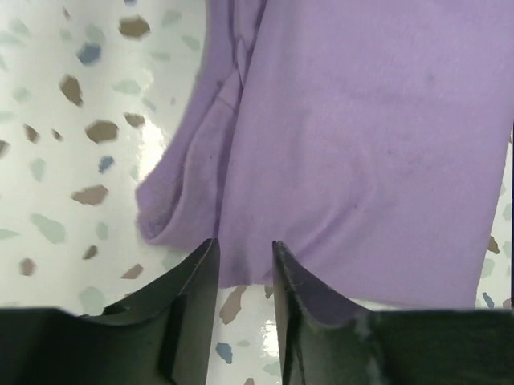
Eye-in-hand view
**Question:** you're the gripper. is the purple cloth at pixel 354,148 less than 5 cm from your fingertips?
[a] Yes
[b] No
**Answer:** b

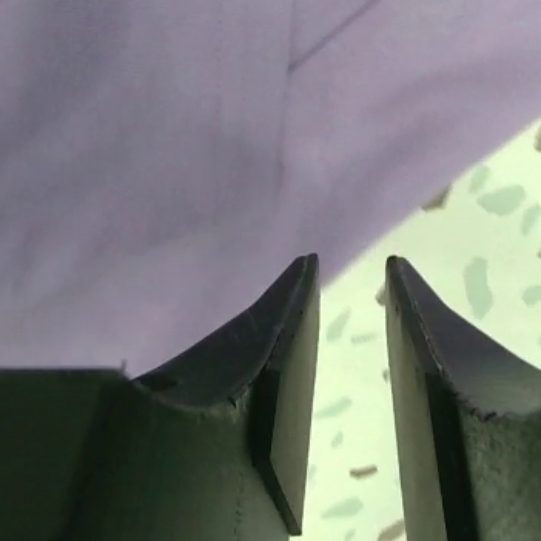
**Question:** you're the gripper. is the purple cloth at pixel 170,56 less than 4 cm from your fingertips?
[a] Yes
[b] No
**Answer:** b

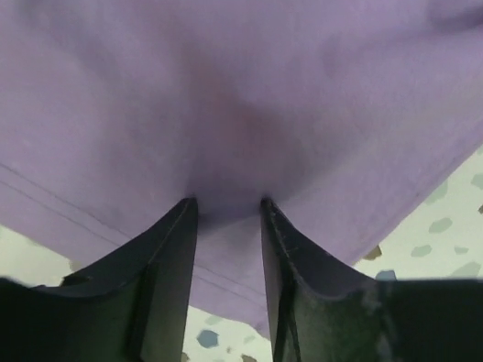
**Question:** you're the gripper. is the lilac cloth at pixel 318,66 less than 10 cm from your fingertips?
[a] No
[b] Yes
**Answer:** b

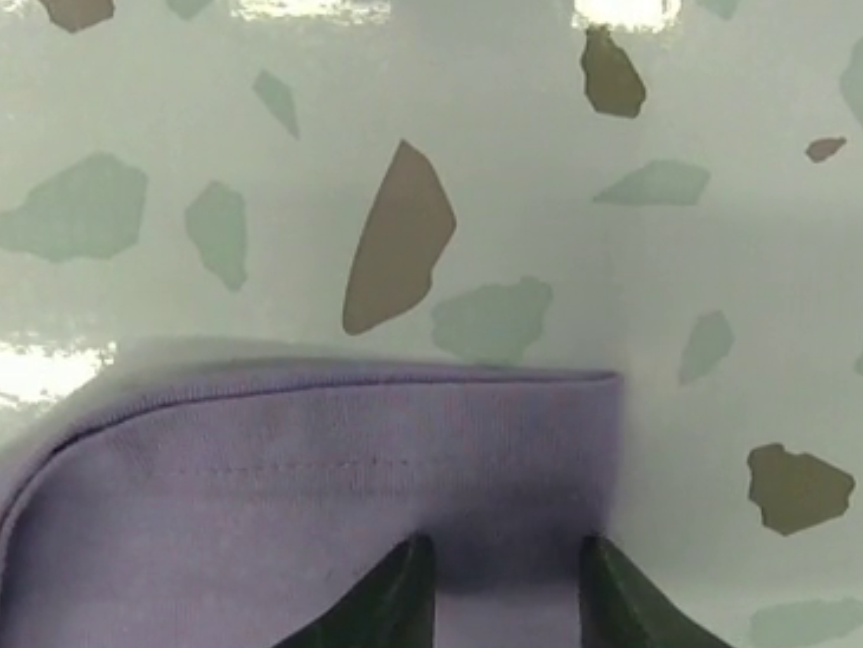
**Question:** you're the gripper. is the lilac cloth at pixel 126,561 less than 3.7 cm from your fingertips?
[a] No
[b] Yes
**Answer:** a

